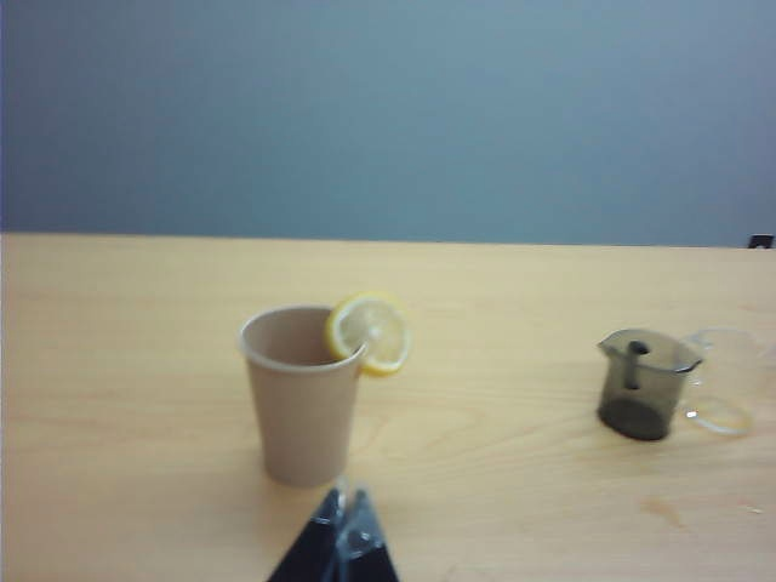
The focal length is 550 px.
The left/right displacement of the emptied measuring cup at (637,409) relative to the tool tip is 7 in to the right.
The axial distance from the jaws to the emptied measuring cup at (637,409) is 9 in.
